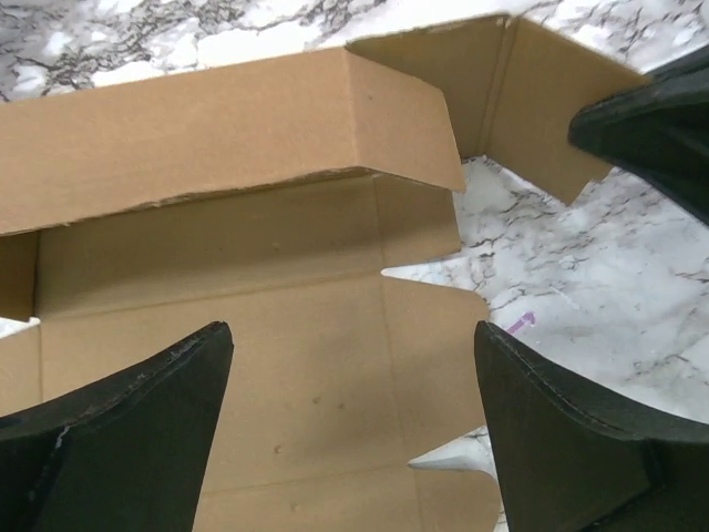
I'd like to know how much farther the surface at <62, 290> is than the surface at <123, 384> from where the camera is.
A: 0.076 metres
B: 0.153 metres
B
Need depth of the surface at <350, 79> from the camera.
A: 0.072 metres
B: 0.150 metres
B
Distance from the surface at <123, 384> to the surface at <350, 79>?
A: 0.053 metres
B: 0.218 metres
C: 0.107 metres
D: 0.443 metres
C
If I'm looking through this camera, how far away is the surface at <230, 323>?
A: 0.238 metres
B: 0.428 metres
A
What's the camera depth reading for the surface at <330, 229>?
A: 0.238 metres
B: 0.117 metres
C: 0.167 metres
A
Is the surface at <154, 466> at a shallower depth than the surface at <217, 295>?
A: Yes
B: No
A
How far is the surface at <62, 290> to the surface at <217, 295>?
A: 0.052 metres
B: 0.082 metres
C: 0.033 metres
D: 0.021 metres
B
